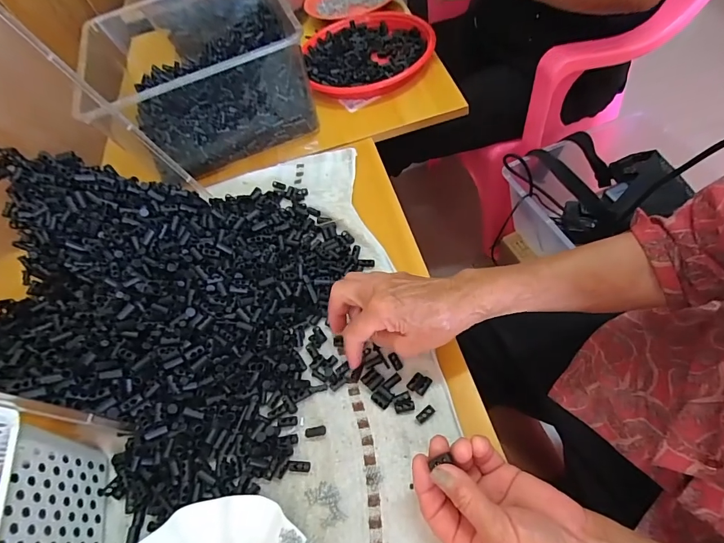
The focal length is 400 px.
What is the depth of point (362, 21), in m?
0.675
